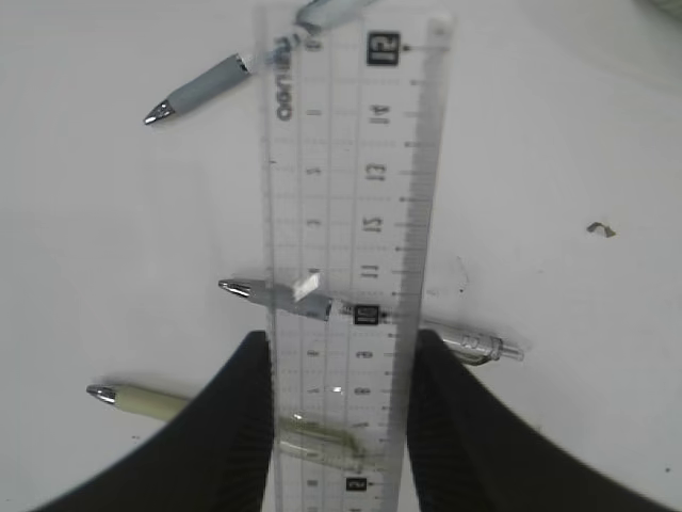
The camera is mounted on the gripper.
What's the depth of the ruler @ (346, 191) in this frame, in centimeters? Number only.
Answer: 9.6
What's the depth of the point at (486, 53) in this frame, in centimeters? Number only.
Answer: 25.5
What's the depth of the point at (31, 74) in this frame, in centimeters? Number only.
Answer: 26.5
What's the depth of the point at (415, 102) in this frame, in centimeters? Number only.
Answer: 9.1
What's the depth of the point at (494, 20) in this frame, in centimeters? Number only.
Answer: 25.5
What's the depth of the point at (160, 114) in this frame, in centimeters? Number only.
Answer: 25.4
